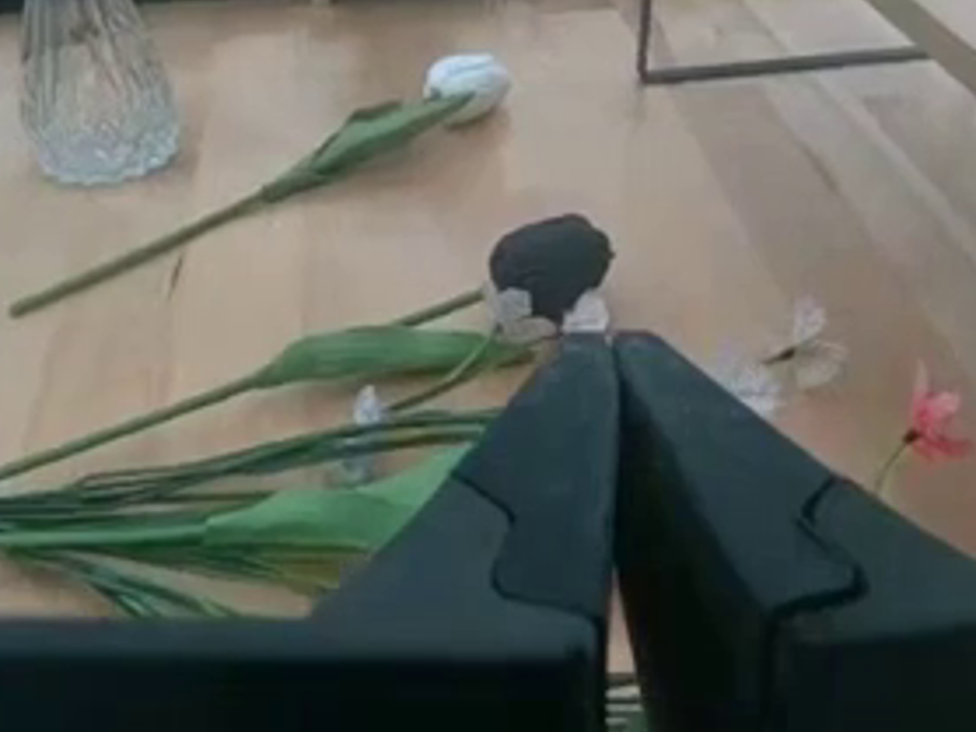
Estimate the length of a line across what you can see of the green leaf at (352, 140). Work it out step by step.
Real size ≈ 9.1 cm
Edges: (274, 178), (448, 95)
Apparent size = √((448 - 274)² + (178 - 95)²) = 193 px
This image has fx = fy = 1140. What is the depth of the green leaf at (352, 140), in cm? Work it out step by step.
Depth = focal length × real size / apparent size = 1140 × 9.1 / 193 = 53.8 cm
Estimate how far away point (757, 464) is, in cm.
7.7
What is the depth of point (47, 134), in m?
0.51
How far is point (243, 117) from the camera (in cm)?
57.2
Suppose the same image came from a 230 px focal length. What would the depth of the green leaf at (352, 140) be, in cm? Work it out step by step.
Depth = focal length × real size / apparent size = 230 × 9.1 / 193 = 10.8 cm
